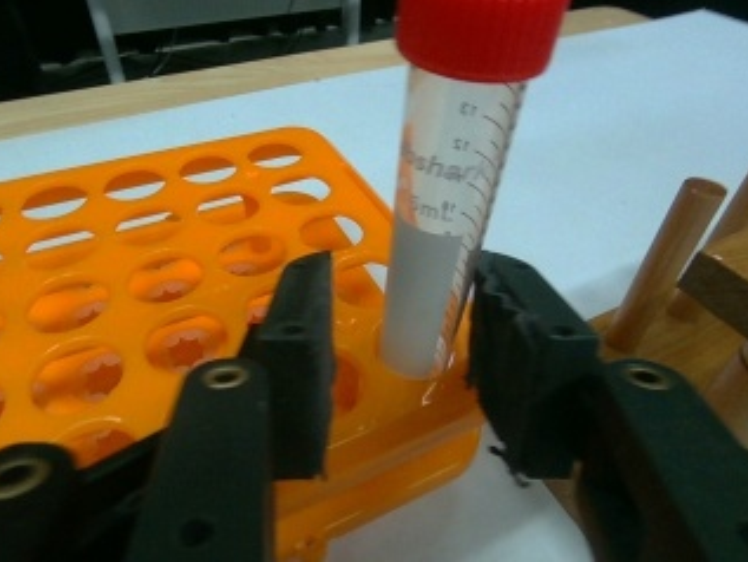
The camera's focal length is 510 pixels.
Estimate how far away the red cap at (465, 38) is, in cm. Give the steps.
Actual span ≈ 2.0 cm
Opposite edges: (397, 38), (555, 38)
Span in the image = 555 − 397 = 158 px
Distance from the camera = focal length × actual span / span in the image = 510 × 2.0 / 158 = 6.5 cm
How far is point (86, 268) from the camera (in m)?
0.128
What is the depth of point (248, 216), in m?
0.153
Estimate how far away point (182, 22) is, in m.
1.463
